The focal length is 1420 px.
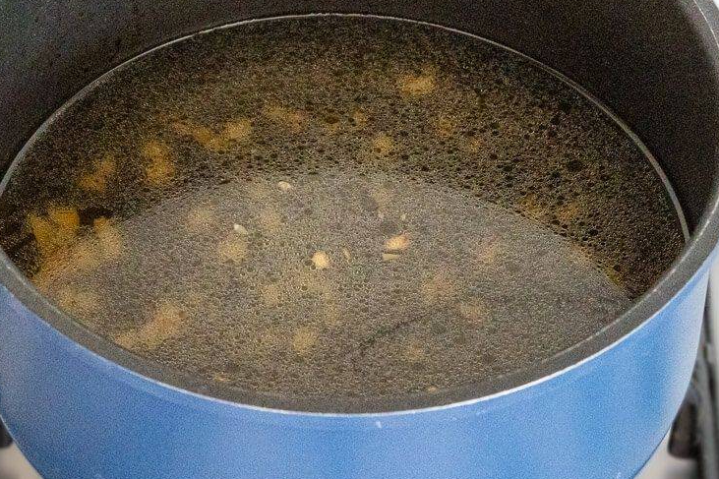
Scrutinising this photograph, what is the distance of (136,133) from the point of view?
0.80m

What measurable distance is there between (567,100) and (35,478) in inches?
14.5

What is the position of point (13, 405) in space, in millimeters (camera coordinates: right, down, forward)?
(-153, 74, 627)

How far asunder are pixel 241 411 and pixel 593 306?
0.91 ft

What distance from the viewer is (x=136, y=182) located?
2.55ft

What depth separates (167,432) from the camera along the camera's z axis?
0.54m

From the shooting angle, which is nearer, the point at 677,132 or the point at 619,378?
the point at 619,378

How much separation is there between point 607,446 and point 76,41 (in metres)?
0.36

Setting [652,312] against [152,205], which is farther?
[152,205]

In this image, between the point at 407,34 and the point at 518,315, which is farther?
the point at 407,34

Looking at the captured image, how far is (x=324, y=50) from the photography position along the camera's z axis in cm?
84

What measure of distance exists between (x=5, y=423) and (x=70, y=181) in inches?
6.6

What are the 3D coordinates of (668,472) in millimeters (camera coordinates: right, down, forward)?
(173, 131, 799)

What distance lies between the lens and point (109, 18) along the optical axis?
78 centimetres

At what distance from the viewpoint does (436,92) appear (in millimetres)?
825

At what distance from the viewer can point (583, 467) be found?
23.2 inches

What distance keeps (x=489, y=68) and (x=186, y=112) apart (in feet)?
0.59

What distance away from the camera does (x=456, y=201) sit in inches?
30.5

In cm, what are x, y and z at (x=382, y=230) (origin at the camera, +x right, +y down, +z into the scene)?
(1, 0, 76)

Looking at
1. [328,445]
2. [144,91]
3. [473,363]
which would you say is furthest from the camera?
[144,91]

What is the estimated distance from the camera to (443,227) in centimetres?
76

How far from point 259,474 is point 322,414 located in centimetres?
6

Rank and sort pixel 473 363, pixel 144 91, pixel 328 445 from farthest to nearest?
pixel 144 91, pixel 473 363, pixel 328 445
